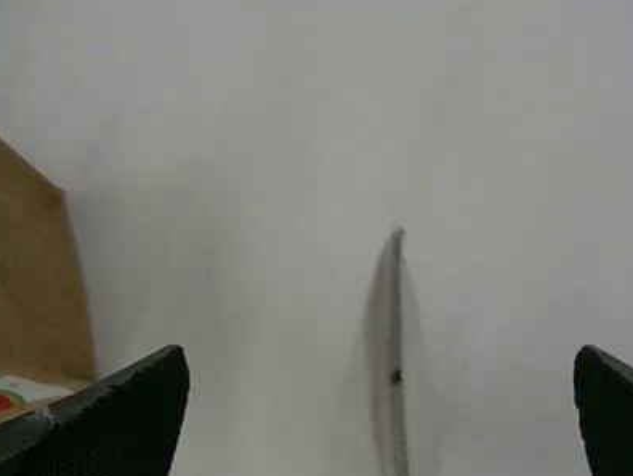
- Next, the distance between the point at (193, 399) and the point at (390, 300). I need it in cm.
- 11.7 cm
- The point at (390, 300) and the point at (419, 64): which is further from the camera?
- the point at (419, 64)
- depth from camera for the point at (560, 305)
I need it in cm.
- 33.5 cm
